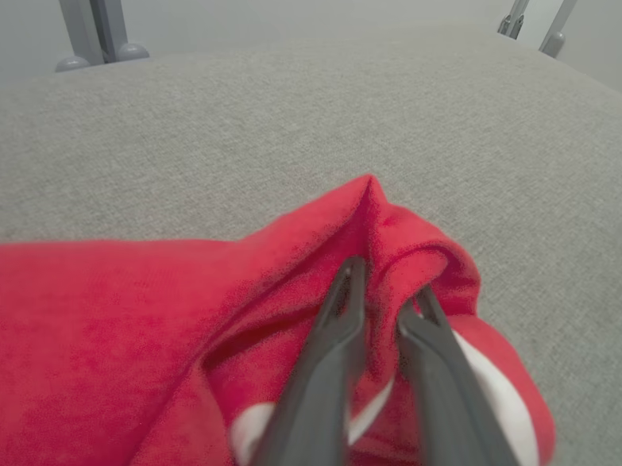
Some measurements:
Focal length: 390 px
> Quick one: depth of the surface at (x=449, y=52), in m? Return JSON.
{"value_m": 0.427}
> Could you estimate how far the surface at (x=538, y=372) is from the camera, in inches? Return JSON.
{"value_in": 5.7}
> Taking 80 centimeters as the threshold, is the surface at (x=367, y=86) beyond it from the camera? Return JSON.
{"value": false}
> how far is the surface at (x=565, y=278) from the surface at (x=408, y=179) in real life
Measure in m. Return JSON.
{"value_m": 0.102}
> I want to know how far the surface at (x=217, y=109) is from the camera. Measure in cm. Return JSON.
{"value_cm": 24.9}
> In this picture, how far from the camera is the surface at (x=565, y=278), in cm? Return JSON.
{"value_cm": 18.3}
